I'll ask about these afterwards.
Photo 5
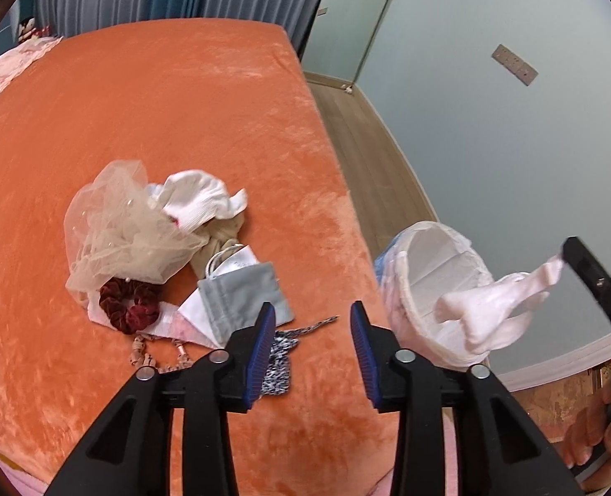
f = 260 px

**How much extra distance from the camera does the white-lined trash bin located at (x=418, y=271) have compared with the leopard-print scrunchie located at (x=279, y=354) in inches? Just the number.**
10.4

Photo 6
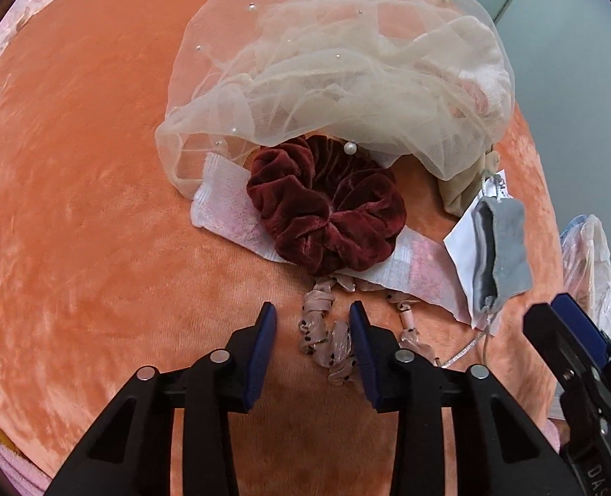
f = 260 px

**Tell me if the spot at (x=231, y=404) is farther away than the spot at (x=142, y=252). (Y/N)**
N

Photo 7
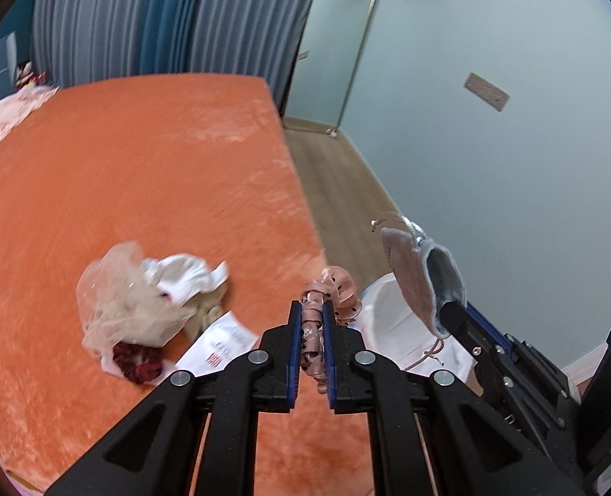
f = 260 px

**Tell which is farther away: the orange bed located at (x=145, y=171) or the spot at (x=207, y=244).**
orange bed located at (x=145, y=171)

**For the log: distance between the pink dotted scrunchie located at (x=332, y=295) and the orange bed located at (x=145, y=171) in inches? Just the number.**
23.8

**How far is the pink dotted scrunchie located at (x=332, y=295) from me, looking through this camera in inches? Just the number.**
5.2

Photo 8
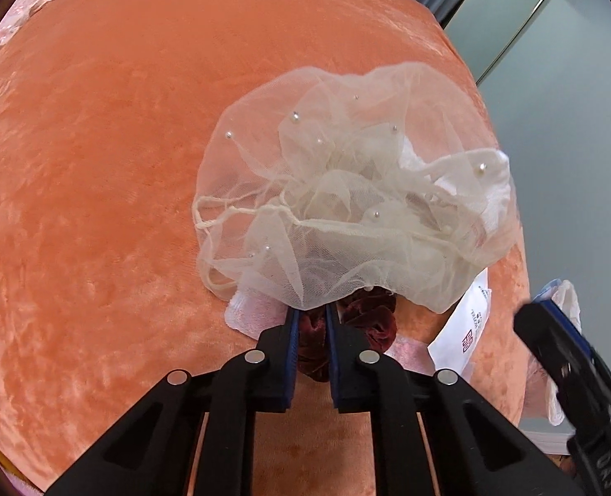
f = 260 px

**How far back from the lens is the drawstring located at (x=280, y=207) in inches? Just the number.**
4.6

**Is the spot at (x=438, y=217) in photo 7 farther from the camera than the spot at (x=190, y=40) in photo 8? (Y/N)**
Y

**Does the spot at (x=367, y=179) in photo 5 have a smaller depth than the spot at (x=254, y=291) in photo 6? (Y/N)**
N

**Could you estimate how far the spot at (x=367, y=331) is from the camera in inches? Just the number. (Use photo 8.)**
5.2

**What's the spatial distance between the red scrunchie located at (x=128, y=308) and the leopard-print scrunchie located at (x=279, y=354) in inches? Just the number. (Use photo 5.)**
6.8

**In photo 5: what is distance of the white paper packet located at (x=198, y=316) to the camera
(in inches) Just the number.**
9.5

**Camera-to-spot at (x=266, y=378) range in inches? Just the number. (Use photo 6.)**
4.5

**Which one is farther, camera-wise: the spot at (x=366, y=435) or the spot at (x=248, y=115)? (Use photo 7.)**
spot at (x=248, y=115)

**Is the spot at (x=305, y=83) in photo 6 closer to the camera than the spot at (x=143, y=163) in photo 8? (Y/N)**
Y

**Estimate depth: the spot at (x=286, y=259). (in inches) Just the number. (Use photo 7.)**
18.4

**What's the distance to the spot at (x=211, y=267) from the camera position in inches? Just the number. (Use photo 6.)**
4.8

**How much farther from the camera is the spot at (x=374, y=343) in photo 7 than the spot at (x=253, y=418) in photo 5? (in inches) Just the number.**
5.5

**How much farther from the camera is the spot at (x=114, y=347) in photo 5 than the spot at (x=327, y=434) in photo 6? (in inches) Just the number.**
4.0

